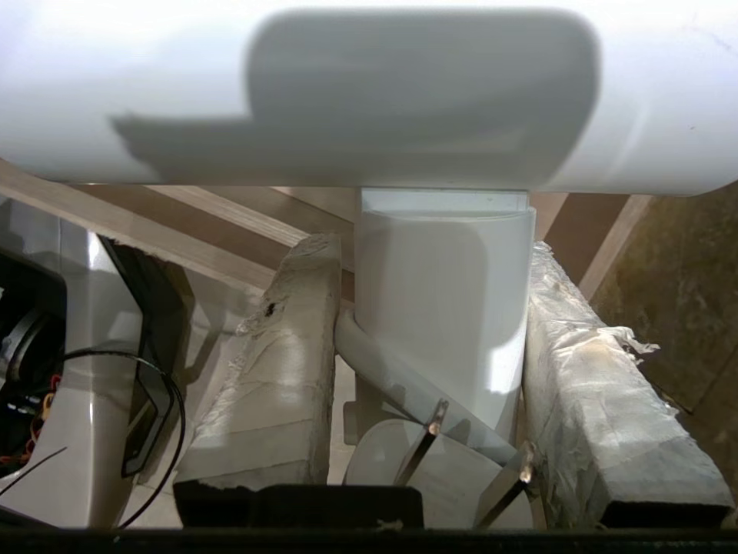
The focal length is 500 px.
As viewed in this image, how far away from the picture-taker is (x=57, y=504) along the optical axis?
26.05 inches

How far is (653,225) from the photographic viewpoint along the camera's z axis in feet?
1.85

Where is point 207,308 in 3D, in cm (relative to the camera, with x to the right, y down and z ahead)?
(-26.7, 5.2, 83.0)

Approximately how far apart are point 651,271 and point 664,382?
0.433 feet

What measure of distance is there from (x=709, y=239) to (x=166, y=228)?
49.3 cm

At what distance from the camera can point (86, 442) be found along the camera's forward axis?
64.2 cm

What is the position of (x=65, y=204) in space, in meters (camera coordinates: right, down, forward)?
(-0.209, -0.050, 0.346)

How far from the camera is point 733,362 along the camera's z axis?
1.318 ft

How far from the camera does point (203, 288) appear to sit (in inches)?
32.57

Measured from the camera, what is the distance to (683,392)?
44.0cm

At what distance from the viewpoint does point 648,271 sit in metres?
0.55

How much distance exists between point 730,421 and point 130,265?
64.0 cm

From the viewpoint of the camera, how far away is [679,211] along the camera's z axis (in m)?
0.53

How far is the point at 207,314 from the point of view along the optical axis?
33.22 inches

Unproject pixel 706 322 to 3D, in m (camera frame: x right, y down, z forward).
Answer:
(0.310, 0.042, 0.444)
